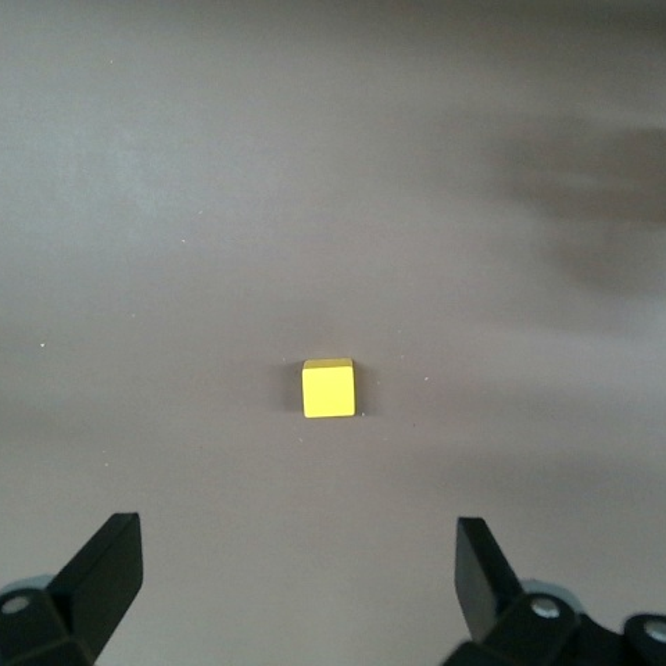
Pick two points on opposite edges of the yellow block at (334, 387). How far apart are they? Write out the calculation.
True span: about 5.0 cm
Endpoints: (303, 387), (354, 387)
Span in pixels = 354 - 303 = 51 px
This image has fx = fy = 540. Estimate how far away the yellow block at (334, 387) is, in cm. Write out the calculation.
Distance from the camera = focal length * true span / span in pixels = 540 * 5.0 / 51 = 52.9 cm
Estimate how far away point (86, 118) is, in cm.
54.2
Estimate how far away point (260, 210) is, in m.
0.55
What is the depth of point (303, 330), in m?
0.57
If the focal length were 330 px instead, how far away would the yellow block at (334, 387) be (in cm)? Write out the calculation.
Distance from the camera = focal length * true span / span in pixels = 330 * 5.0 / 51 = 32.4 cm
